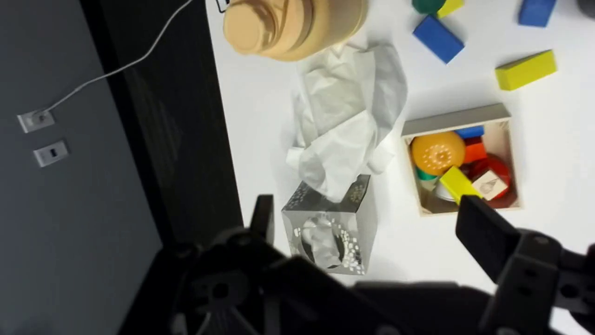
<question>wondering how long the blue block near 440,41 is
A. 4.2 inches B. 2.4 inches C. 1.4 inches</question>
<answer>B</answer>
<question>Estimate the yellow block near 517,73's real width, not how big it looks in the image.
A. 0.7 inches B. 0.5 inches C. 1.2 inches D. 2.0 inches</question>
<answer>C</answer>
